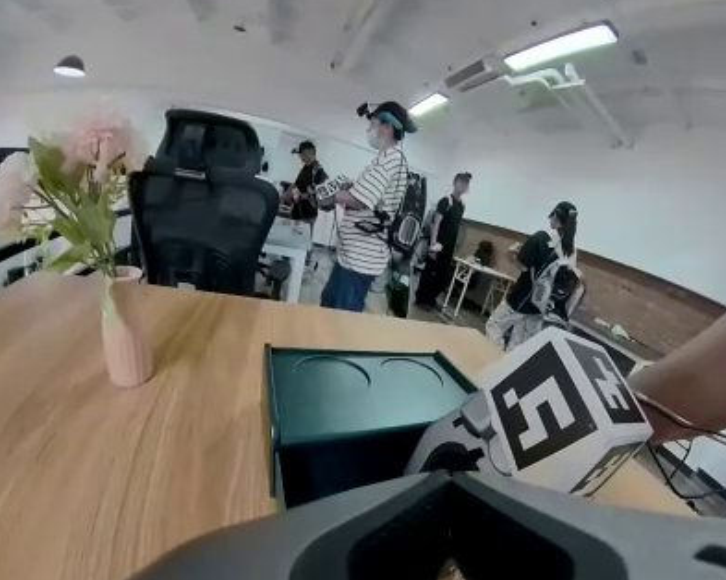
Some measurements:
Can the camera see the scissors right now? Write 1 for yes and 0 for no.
0

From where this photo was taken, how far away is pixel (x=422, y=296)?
3.99 m or so.

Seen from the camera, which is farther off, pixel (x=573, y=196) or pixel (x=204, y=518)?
That would be pixel (x=573, y=196).

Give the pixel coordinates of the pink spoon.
I'd need a view that shows the pink spoon, and this one doesn't.

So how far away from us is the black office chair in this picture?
It's about 0.86 m away.

